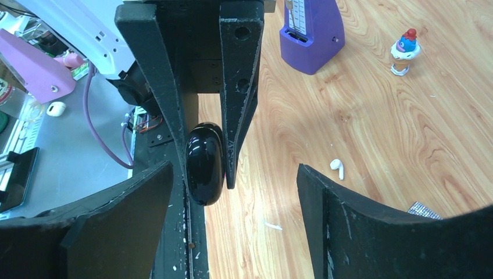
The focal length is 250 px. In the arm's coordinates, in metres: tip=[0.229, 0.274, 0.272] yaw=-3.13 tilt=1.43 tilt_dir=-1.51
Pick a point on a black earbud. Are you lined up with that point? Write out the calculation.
Black earbud: pixel (204, 143)
Going straight down, the gripper lands at: (293, 238)
Error right in the picture ~ -0.016 m
Error up in the picture ~ 0.013 m
Picture right, in the arm's axes = (cos(yaw), sin(yaw)) = (cos(-3.13), sin(-3.13)) = (-1.000, -0.012)
Picture up, in the arm's axes = (-sin(yaw), cos(yaw)) = (0.012, -1.000)
Move = error right * picture right + error up * picture up = -0.016 * (-1.000, -0.012) + 0.013 * (0.012, -1.000) = (0.016, -0.013) m
Goal = tip + move = (0.229, 0.274) + (0.016, -0.013) = (0.245, 0.261) m
Distance to move = sqrt(0.016**2 + (-0.013)**2) = 0.021 m
Lined up (within 0.02 m)? 0.021 >= 0.02, so no
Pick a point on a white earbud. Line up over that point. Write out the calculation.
White earbud: pixel (336, 164)
Going straight down, the gripper lands at: (293, 238)
Error right in the picture ~ 0.076 m
Error up in the picture ~ 0.101 m
Picture right, in the arm's axes = (cos(yaw), sin(yaw)) = (cos(-3.13), sin(-3.13)) = (-1.000, -0.012)
Picture up, in the arm's axes = (-sin(yaw), cos(yaw)) = (0.012, -1.000)
Move = error right * picture right + error up * picture up = 0.076 * (-1.000, -0.012) + 0.101 * (0.012, -1.000) = (-0.075, -0.102) m
Goal = tip + move = (0.229, 0.274) + (-0.075, -0.102) = (0.154, 0.172) m
Distance to move = sqrt((-0.075)**2 + (-0.102)**2) = 0.127 m
Lined up before the move (within 0.02 m)? 0.127 >= 0.02, so no
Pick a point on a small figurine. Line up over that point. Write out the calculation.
Small figurine: pixel (406, 49)
Going straight down, the gripper lands at: (293, 238)
Error right in the picture ~ 0.208 m
Error up in the picture ~ 0.254 m
Picture right, in the arm's axes = (cos(yaw), sin(yaw)) = (cos(-3.13), sin(-3.13)) = (-1.000, -0.012)
Picture up, in the arm's axes = (-sin(yaw), cos(yaw)) = (0.012, -1.000)
Move = error right * picture right + error up * picture up = 0.208 * (-1.000, -0.012) + 0.254 * (0.012, -1.000) = (-0.205, -0.256) m
Goal = tip + move = (0.229, 0.274) + (-0.205, -0.256) = (0.024, 0.018) m
Distance to move = sqrt((-0.205)**2 + (-0.256)**2) = 0.328 m
Lined up before the move (within 0.02 m)? 0.328 >= 0.02, so no
